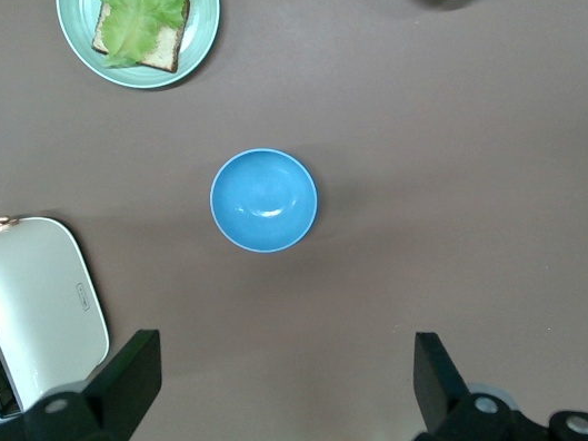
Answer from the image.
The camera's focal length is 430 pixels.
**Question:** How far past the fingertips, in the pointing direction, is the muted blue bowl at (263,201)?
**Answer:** 42.9 centimetres

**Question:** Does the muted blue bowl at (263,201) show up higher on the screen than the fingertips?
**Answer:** Yes

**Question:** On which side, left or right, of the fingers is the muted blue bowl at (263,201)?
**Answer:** Left

